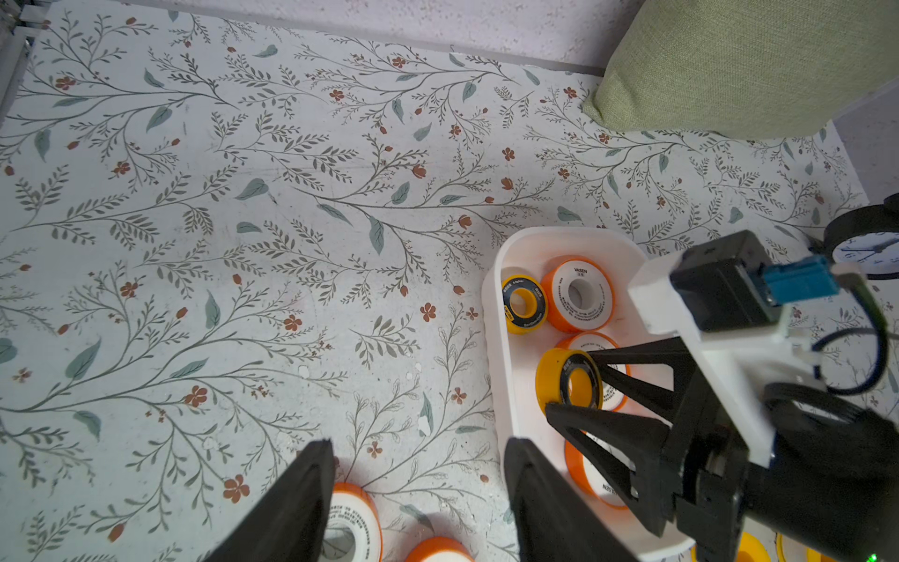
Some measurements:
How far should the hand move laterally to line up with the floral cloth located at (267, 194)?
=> I need to move sideways to line up with the floral cloth, and the move is 158 millimetres to the left.
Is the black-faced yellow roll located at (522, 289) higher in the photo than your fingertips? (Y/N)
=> Y.
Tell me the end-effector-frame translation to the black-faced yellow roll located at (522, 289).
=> In the gripper's own frame, the offset from the fingertips to the black-faced yellow roll located at (522, 289) is 94 millimetres to the right, 63 millimetres down and 213 millimetres forward.
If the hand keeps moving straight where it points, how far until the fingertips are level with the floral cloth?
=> To be level with the floral cloth, the gripper must still advance 249 millimetres.
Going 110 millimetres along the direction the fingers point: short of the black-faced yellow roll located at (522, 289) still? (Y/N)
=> Y
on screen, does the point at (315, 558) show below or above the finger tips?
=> The point at (315, 558) appears below the finger tips in the picture.
